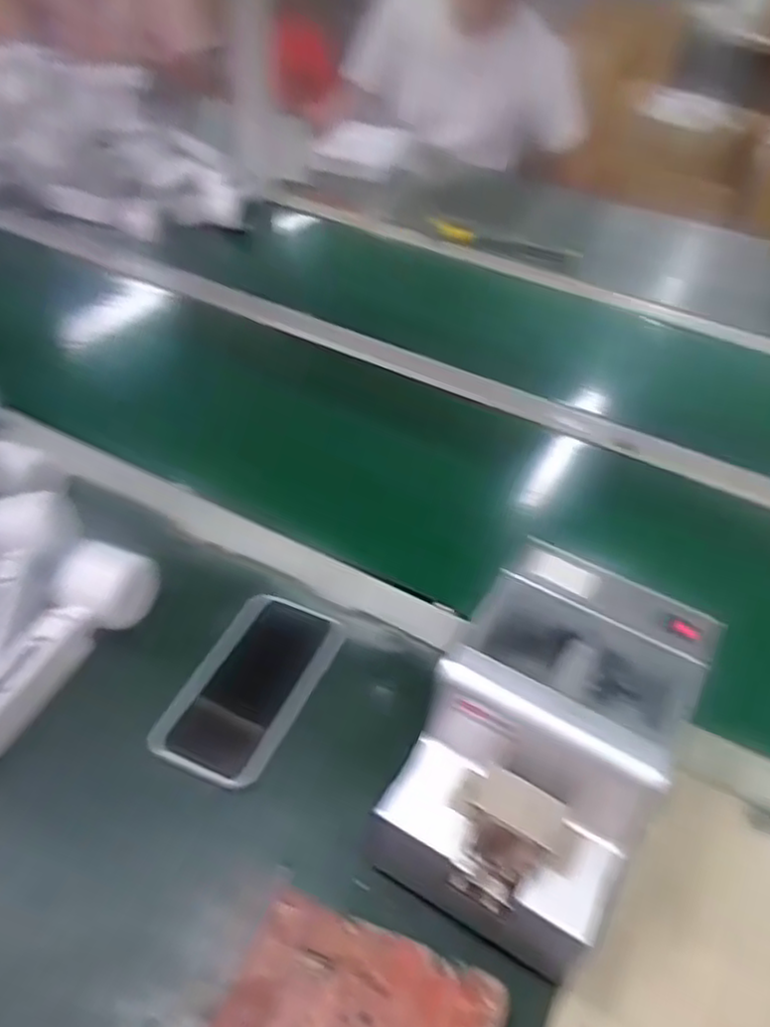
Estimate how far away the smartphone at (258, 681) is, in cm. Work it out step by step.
Opposite edges: (299, 605), (192, 773)
Physical size across the view ≈ 14.3 cm
Size in pixels = √((299 − 192)² + (773 − 605)²) = 199 px
Focal length ≈ 710 px
Distance from the camera = focal length × physical size ÷ size in pixels = 710 × 14.3 ÷ 199 = 51.0 cm
